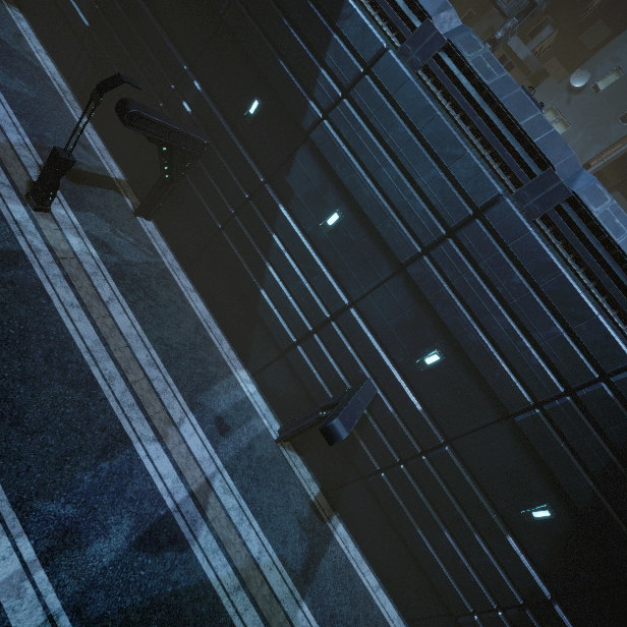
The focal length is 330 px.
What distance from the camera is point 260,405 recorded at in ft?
47.0

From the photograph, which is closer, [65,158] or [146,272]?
[65,158]

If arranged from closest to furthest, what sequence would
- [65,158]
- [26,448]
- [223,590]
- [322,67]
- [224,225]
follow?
[26,448] → [223,590] → [65,158] → [322,67] → [224,225]

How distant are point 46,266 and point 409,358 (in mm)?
12643

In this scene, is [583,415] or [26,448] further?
[583,415]

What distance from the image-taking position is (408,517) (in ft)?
41.2

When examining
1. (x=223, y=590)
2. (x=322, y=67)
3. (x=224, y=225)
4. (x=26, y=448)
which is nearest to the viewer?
(x=26, y=448)

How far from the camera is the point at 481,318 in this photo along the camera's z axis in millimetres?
10365

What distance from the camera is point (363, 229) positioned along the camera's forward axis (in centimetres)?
1170

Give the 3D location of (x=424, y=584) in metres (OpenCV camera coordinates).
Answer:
(4.42, 10.74, 12.97)

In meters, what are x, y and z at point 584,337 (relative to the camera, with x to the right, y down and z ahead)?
(7.82, 0.69, 9.32)

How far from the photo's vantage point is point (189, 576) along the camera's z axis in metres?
8.87

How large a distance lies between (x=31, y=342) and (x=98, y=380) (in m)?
1.98

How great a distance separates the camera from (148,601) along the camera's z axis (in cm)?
797

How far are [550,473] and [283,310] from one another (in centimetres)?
1071

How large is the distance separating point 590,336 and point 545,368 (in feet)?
4.90

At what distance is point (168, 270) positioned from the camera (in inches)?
582

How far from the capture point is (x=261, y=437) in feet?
43.9

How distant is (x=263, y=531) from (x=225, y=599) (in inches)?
85.1

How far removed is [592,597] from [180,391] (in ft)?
50.1

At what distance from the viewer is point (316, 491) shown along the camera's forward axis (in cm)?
1396

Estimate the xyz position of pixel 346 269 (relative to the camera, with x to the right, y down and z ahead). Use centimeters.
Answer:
(124, -167, 1222)

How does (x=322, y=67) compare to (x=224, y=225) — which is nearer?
(x=322, y=67)
